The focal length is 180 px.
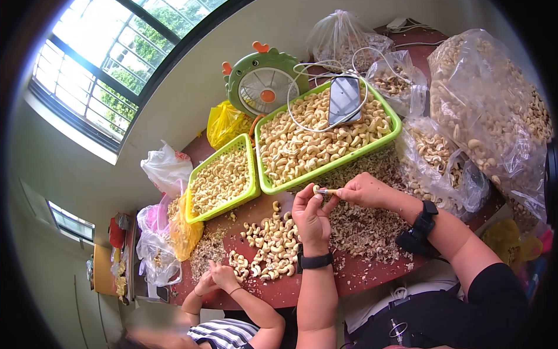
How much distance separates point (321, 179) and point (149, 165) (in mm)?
817

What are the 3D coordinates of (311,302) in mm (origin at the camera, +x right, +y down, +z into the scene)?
(60, 243, 277)

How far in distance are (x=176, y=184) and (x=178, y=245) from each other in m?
0.314

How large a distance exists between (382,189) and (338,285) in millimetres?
223

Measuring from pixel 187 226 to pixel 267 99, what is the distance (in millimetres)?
518

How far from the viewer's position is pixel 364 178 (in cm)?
29.8

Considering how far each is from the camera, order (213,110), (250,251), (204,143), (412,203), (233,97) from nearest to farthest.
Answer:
(412,203), (250,251), (233,97), (213,110), (204,143)

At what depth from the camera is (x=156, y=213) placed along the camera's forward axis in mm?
787

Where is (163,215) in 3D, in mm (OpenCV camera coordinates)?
(-599, 204, 781)

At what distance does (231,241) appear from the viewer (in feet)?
1.739

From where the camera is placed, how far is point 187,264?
0.609 m

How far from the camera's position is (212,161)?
0.650 metres

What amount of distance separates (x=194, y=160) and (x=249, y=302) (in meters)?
0.804

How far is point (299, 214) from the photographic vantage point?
0.336m

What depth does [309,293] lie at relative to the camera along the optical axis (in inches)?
11.29

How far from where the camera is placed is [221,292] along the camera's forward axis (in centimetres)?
48.5

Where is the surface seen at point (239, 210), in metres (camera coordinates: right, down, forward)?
(-0.128, 0.114, 0.566)

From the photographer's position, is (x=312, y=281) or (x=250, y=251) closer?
(x=312, y=281)

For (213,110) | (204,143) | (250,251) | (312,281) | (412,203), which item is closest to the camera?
(412,203)

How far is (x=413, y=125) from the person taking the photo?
303 millimetres

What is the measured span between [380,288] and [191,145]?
113.8cm

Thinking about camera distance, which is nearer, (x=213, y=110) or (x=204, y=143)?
(x=213, y=110)
